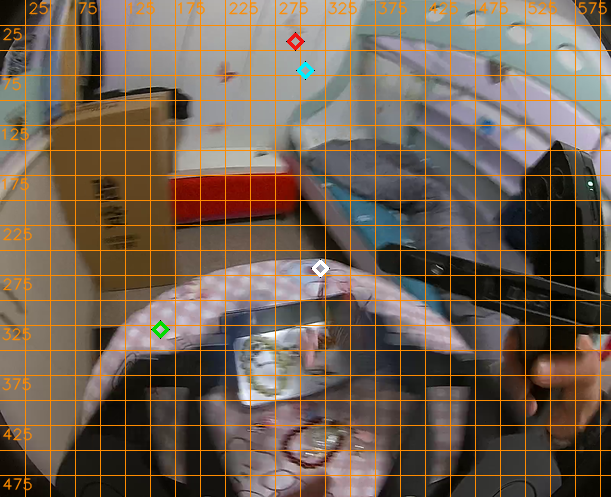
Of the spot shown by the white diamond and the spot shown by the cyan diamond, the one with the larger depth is the spot shown by the cyan diamond.
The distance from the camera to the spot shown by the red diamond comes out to 105.6 cm.
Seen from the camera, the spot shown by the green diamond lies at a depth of 22.5 cm.
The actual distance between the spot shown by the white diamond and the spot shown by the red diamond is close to 140.5 cm.
